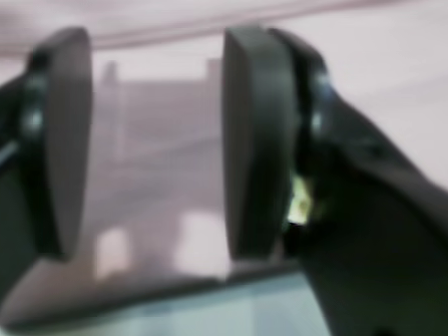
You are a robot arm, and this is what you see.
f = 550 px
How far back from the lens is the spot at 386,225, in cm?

7.7 cm

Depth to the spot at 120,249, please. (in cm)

17.7 cm

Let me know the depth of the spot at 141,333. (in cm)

17.3 cm

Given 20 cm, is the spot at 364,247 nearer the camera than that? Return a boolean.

true

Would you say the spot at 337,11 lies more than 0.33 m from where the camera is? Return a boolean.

false

